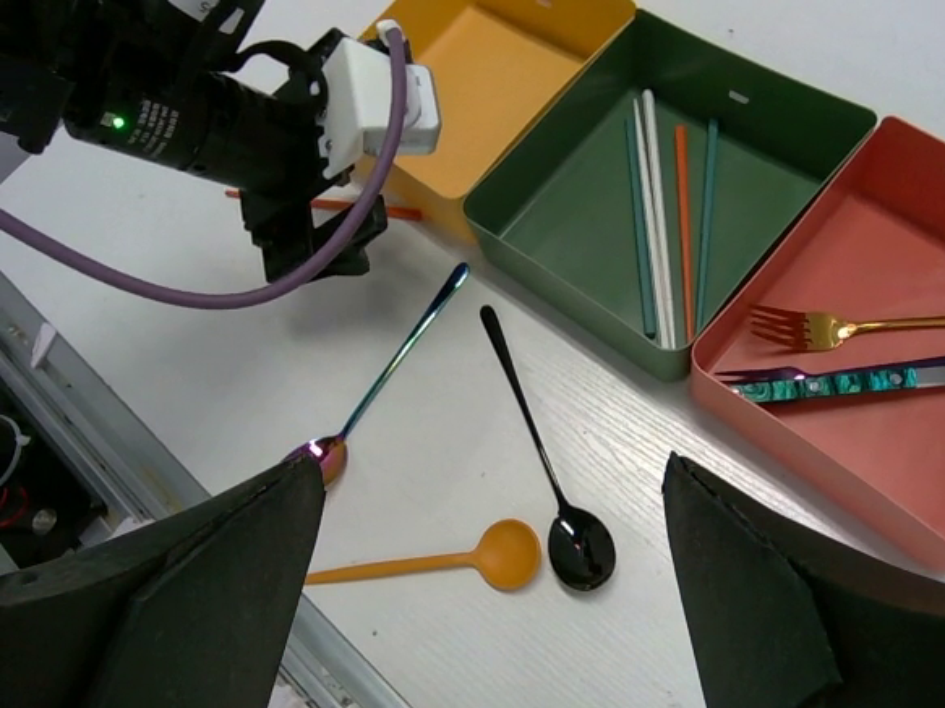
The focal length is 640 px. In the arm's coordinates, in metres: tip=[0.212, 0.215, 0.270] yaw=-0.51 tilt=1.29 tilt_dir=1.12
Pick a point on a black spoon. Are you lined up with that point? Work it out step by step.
Black spoon: at (581, 551)
Where the gripper would land if it went straight down: (590, 583)
Offset right in the image: about -0.005 m
Offset up in the image: about 0.019 m
Image right, in the arm's axes = (cos(yaw), sin(yaw)) = (cos(-0.51), sin(-0.51)) = (0.873, -0.488)
Image up, in the arm's axes = (-sin(yaw), cos(yaw)) = (0.488, 0.873)
Move = offset right * image right + offset up * image up = -0.005 * (0.873, -0.488) + 0.019 * (0.488, 0.873) = (0.005, 0.019) m
New position = tip + move = (0.212, 0.215) + (0.005, 0.019) = (0.217, 0.234) m
Length of the move = sqrt(0.005^2 + 0.019^2) = 0.01965 m
Lined up (within 0.02 m)? 0.01965 < 0.02, so yes
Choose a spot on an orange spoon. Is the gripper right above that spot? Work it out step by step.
Orange spoon: at (506, 558)
Where the gripper would land if it went straight down: (590, 583)
Offset right in the image: about -0.052 m
Offset up in the image: about 0.017 m
Image right, in the arm's axes = (cos(yaw), sin(yaw)) = (cos(-0.51), sin(-0.51)) = (0.873, -0.488)
Image up, in the arm's axes = (-sin(yaw), cos(yaw)) = (0.488, 0.873)
Move = offset right * image right + offset up * image up = -0.052 * (0.873, -0.488) + 0.017 * (0.488, 0.873) = (-0.037, 0.040) m
New position = tip + move = (0.212, 0.215) + (-0.037, 0.040) = (0.175, 0.255) m
Length of the move = sqrt((-0.037)^2 + 0.040^2) = 0.054 m
Lined up (within 0.02 m)? 0.054 >= 0.02, so no
